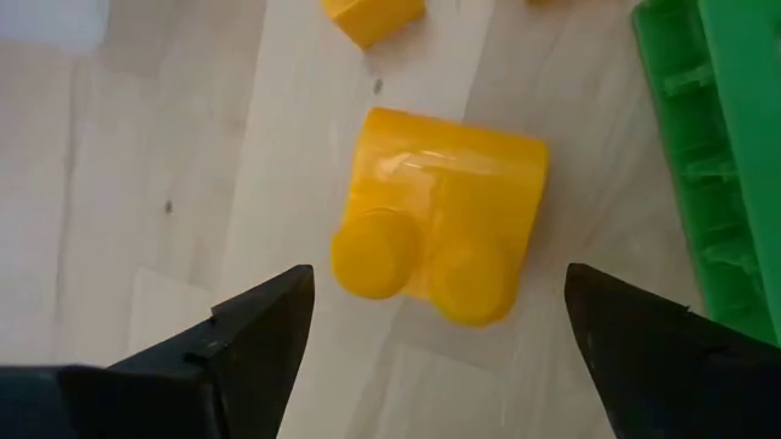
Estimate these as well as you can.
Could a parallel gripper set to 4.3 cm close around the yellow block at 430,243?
No.
